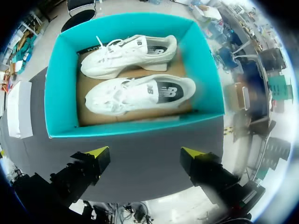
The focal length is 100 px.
How do the spot at (186, 186) and the spot at (138, 59) compare, which is closer to the camera?
=> The spot at (138, 59).
Do you think the spot at (95, 79) or the spot at (106, 71) is closer to the camera?
=> The spot at (106, 71).
Which object lies further away from the lens, the spot at (120, 132) or the spot at (154, 190)?
=> The spot at (154, 190).
Range to the spot at (171, 111)?
=> 31.2 cm.
